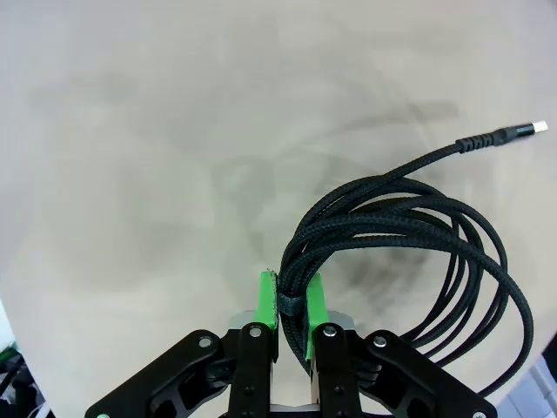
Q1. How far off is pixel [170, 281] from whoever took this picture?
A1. The distance from the camera to pixel [170, 281] is 208 millimetres.

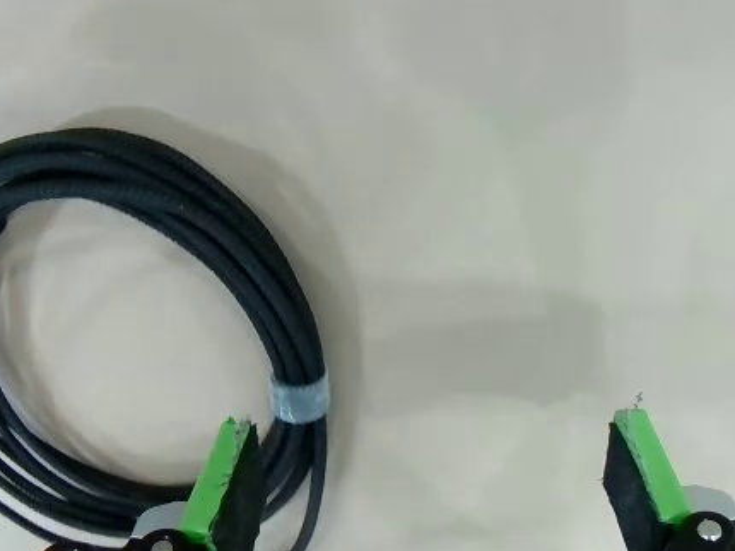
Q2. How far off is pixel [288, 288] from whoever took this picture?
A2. The distance from the camera to pixel [288, 288] is 156 millimetres.

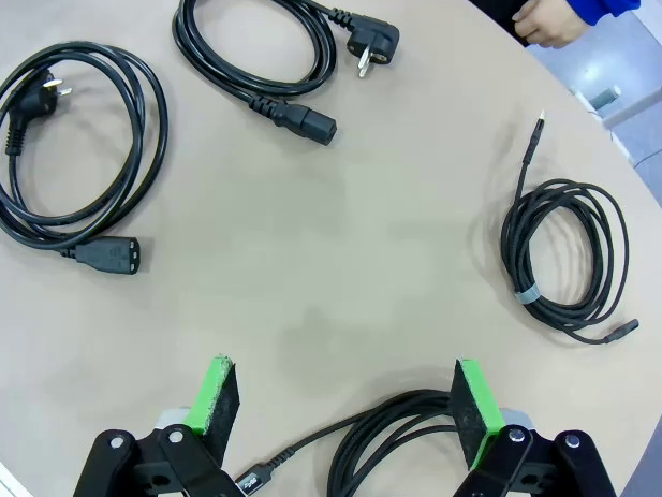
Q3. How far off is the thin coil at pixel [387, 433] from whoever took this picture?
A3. The distance from the camera to the thin coil at pixel [387, 433] is 246 millimetres.

